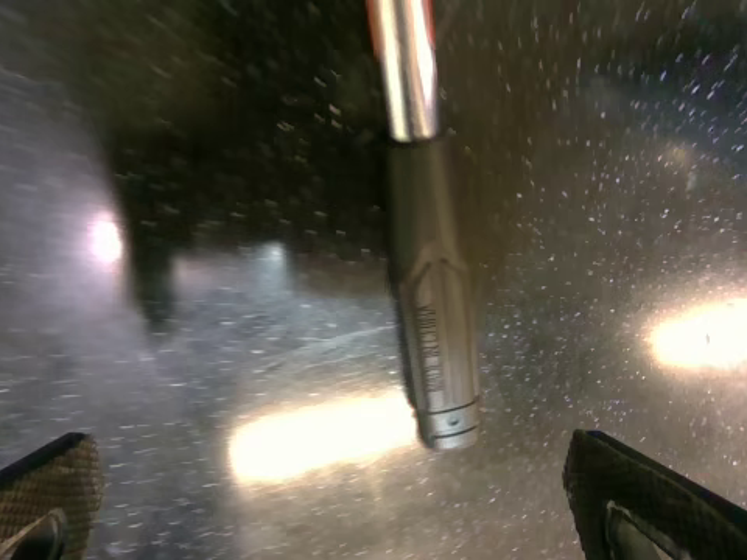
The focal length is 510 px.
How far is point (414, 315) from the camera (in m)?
0.131
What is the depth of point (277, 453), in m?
0.153
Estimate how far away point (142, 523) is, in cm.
15.9
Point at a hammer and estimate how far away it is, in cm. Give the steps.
Position in the image: (430, 296)
Endpoints: (389, 227), (455, 218)
Apparent size = sqrt((455 - 389)**2 + (227 - 218)**2) = 67 px
True size ~ 1.6 cm
Distance from the camera = focal length * true size / apparent size = 510 * 1.6 / 67 = 12.2 cm
